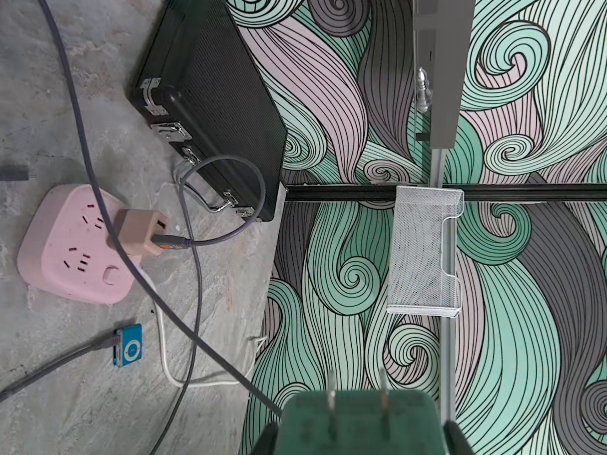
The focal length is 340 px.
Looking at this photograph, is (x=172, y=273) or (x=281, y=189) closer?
(x=172, y=273)

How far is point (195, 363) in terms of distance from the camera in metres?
0.549

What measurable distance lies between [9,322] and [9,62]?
20.6 centimetres

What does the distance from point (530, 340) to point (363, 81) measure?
594mm

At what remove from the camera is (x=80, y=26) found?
395mm

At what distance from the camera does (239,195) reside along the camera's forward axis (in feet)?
1.915

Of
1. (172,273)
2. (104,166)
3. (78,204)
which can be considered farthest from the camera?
(172,273)

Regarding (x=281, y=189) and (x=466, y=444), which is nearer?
(x=466, y=444)

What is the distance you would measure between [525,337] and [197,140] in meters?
0.701

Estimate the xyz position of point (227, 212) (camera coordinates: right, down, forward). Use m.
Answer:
(-0.128, -0.023, 0.632)

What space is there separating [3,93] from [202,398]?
43.7cm

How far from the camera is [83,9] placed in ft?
1.306

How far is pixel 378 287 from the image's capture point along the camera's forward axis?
77.1 centimetres

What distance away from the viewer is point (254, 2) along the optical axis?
53.4 cm

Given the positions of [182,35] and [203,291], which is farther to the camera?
[203,291]

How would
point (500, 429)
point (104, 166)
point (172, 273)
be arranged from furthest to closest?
point (500, 429)
point (172, 273)
point (104, 166)

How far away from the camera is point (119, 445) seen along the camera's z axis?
1.383ft

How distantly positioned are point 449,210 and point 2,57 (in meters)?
0.693

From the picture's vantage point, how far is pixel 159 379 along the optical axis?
48.2cm

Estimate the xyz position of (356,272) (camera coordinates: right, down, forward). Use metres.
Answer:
(0.132, 0.104, 0.803)

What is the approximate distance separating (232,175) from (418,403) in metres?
0.493

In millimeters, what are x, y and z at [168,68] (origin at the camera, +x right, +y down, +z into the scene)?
(-151, -172, 433)

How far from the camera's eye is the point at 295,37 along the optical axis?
0.569 metres
